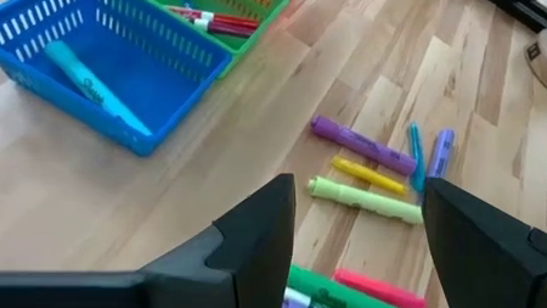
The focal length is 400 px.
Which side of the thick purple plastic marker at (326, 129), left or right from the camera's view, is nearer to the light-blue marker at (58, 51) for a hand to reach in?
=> left
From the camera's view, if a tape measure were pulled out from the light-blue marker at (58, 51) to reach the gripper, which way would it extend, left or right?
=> right
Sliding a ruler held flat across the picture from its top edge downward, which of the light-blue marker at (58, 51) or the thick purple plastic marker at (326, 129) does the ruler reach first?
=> the light-blue marker
